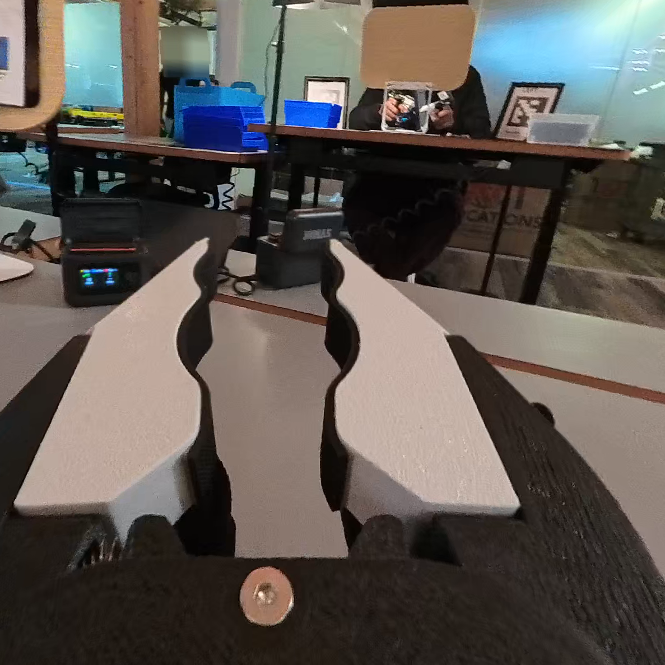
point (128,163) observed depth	1.97 m
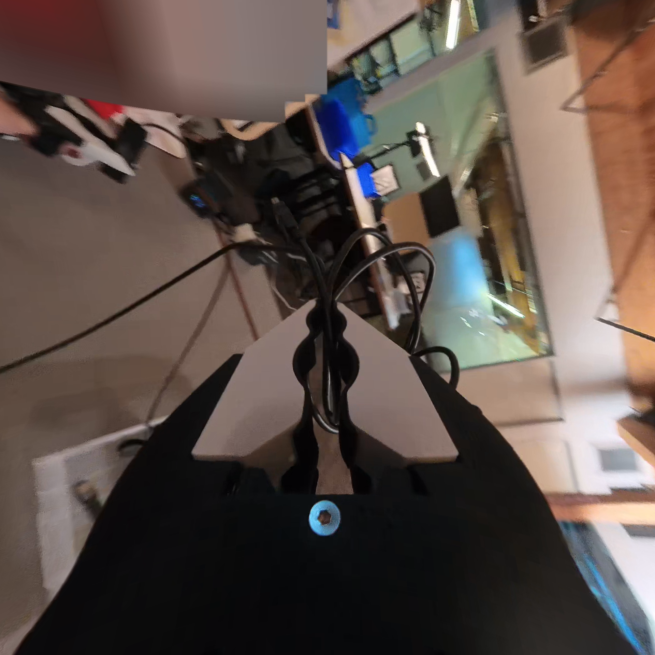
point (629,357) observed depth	3.24 m
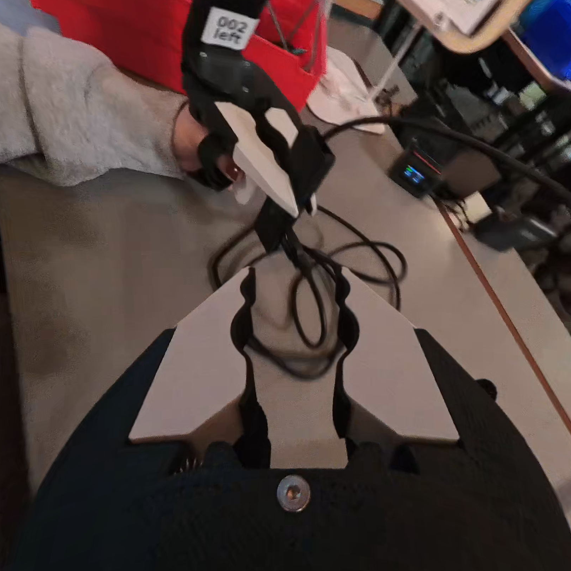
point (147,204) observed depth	0.29 m
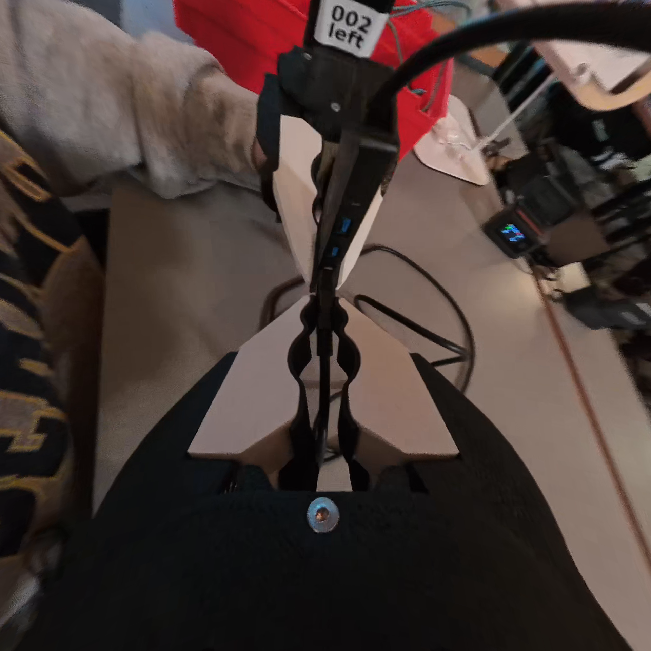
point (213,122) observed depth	0.22 m
